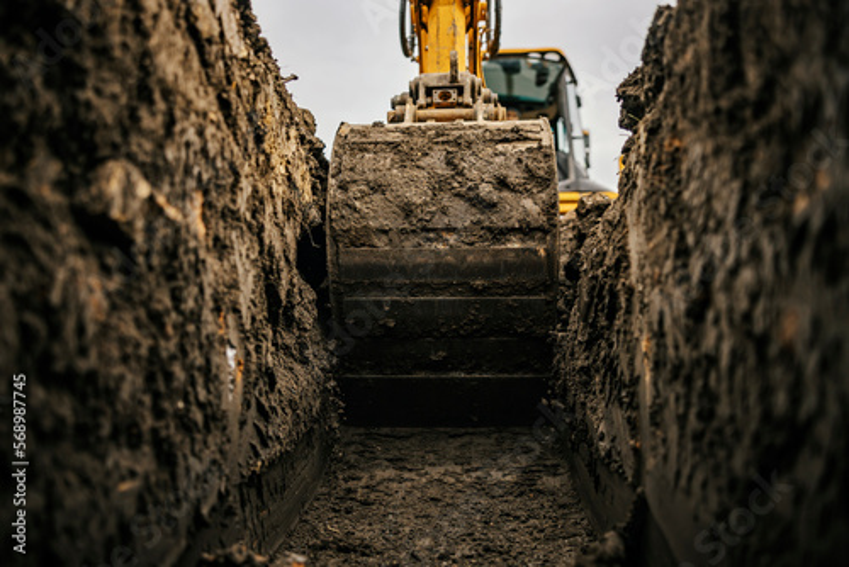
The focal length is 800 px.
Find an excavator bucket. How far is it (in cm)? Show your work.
Location: (442, 269)
Endpoints: (438, 421), (452, 123)
Apparent size = sqrt((452 - 438)^2 + (421 - 123)^2) = 298 px
Actual size ≈ 98.6 cm
Depth = focal length * actual size / apparent size = 800 * 98.6 / 298 = 264.7 cm
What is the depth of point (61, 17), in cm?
138.9
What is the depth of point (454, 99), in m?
3.15
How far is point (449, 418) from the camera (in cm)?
271.8
